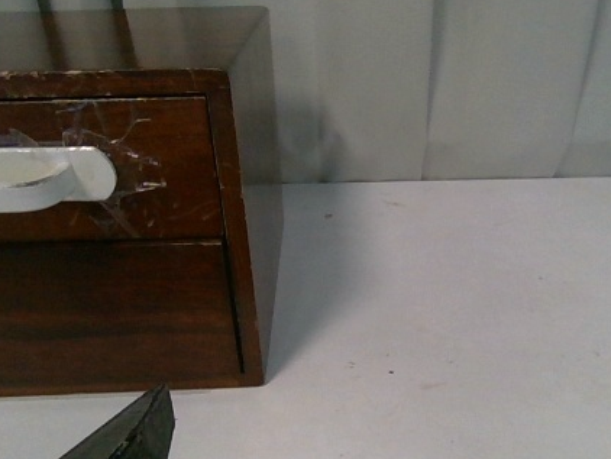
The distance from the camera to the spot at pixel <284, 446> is 13.7 inches.
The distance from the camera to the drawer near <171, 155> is 12.4 inches.
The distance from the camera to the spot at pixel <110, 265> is 13.5 inches.
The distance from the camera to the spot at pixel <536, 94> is 24.5 inches.
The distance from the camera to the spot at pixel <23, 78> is 11.8 inches.
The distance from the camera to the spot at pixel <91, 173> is 12.4 inches.
